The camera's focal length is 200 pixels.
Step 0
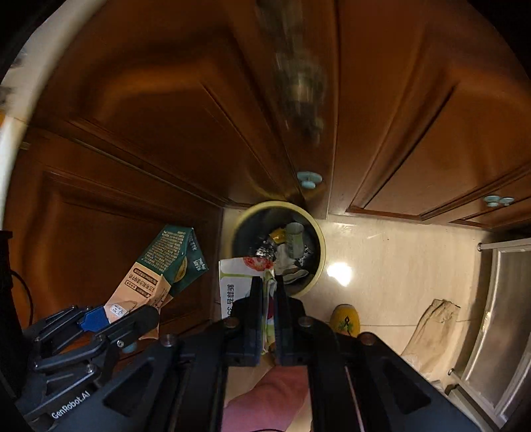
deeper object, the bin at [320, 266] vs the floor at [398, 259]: floor
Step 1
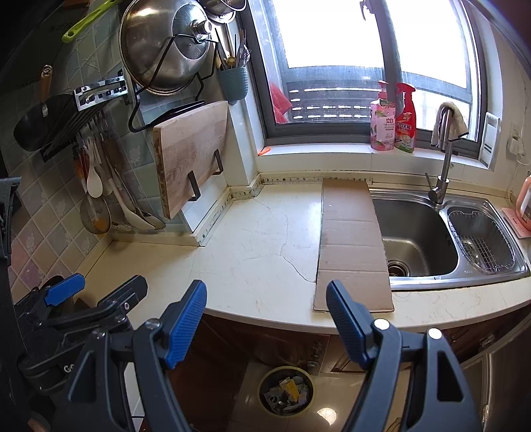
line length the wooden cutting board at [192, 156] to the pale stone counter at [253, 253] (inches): 11.4
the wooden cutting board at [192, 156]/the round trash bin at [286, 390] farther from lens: round trash bin
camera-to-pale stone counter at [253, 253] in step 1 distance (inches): 20.8
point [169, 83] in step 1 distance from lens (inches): 14.1
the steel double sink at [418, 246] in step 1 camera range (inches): 24.8
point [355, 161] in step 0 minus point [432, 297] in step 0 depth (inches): -11.4
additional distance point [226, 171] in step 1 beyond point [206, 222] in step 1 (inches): 4.0
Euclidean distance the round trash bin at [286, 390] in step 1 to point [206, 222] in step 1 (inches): 31.9
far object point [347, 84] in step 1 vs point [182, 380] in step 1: point [347, 84] in step 1
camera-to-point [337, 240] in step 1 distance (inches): 19.5
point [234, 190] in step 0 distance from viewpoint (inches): 18.1
